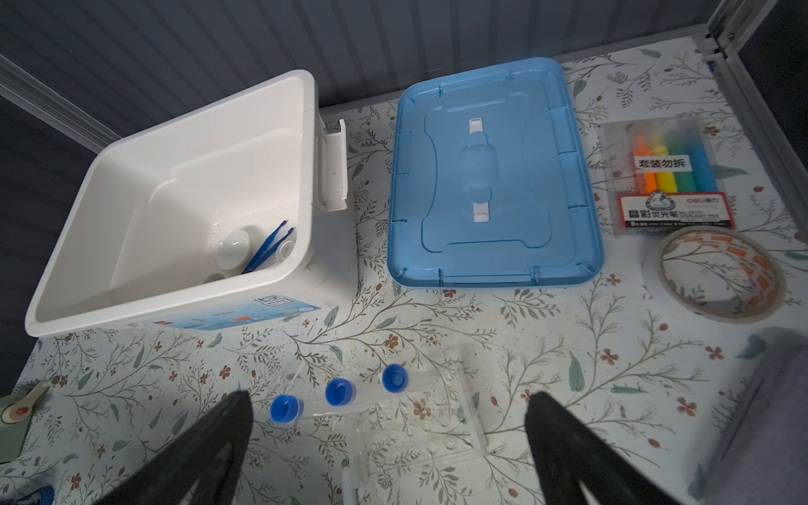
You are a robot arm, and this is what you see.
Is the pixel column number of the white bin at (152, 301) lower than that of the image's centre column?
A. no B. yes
B.
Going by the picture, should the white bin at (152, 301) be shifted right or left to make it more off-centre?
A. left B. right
A.
